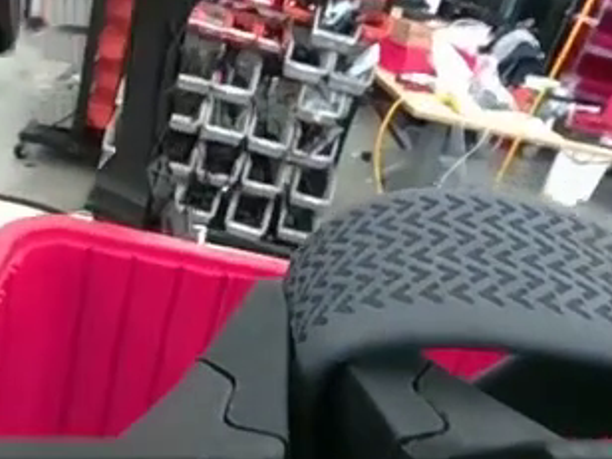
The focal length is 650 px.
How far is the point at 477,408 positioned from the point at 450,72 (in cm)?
244.6

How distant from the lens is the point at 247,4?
1995 mm

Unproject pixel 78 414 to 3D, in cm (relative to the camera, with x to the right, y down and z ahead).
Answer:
(-16.8, 13.6, 46.4)

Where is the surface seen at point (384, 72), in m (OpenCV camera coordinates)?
(0.278, -0.568, 2.342)

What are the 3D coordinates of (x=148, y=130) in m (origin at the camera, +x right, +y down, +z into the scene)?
(-0.153, -0.096, 0.606)

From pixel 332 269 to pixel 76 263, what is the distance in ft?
1.222

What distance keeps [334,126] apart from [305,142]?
12.3cm

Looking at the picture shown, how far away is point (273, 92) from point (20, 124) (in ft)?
4.586

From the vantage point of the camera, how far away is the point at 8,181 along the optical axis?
237.0 centimetres

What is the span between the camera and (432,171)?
2549mm

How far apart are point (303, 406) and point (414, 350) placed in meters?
0.016

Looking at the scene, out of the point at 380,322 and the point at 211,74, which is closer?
the point at 380,322

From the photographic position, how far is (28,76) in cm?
327.1

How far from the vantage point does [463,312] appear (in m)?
0.079

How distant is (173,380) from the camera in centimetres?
47.2

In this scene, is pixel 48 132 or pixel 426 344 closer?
pixel 426 344

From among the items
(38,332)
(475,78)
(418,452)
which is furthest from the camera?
(475,78)

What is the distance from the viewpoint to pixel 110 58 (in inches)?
90.99

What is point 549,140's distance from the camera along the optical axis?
87.53 inches

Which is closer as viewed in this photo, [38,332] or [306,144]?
[38,332]

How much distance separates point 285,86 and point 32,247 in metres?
1.784

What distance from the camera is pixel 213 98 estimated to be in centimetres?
211.1

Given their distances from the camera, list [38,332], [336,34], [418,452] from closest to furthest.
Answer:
[418,452] → [38,332] → [336,34]
